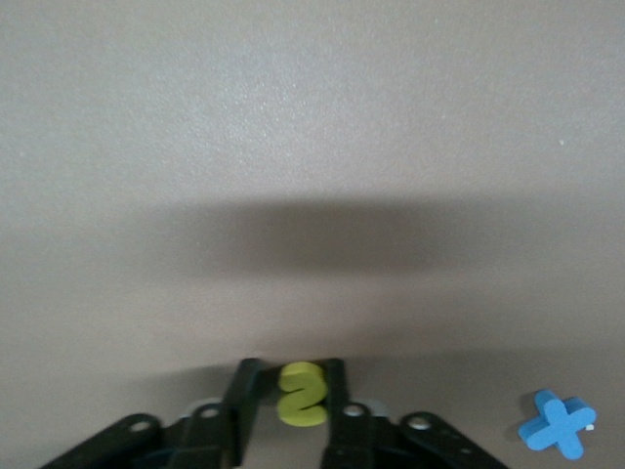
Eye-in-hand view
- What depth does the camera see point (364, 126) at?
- 144 millimetres
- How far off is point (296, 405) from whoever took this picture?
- 151 millimetres
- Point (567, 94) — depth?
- 143 millimetres
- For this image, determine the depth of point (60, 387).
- 158 millimetres
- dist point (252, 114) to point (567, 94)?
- 120 millimetres
